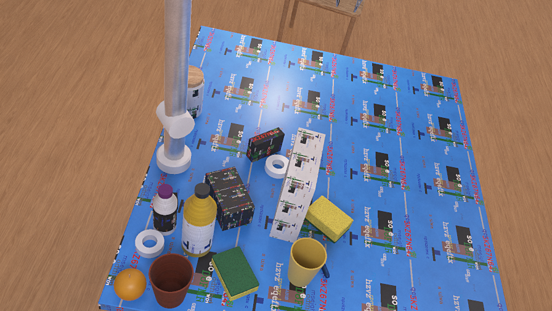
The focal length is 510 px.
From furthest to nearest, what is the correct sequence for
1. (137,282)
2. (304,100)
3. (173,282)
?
(304,100), (173,282), (137,282)

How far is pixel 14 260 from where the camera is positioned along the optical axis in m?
1.998

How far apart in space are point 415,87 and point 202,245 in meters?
0.941

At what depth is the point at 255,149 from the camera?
1.296m

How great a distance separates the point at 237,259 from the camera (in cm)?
110.5

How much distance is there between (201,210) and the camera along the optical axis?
1.011 meters

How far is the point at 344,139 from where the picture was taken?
145.1cm

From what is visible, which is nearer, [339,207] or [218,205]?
[218,205]

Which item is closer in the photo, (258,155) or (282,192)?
(282,192)

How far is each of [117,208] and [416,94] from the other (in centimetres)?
135.7

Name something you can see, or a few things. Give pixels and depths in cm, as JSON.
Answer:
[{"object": "sponge", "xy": [328, 219], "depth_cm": 120.4}, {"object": "bottle", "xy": [198, 222], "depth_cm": 102.3}, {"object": "cup", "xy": [170, 279], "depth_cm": 106.3}]

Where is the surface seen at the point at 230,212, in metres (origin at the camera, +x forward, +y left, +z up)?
(1.139, 0.102, -0.127)

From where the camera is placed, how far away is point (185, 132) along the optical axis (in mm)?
1176

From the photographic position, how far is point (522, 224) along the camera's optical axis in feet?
8.467

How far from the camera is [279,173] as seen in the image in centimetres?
130.0

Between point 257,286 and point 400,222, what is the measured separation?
1.391ft

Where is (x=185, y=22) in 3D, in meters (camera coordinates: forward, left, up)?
(0.964, 0.170, 0.251)

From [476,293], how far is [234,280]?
0.567 metres
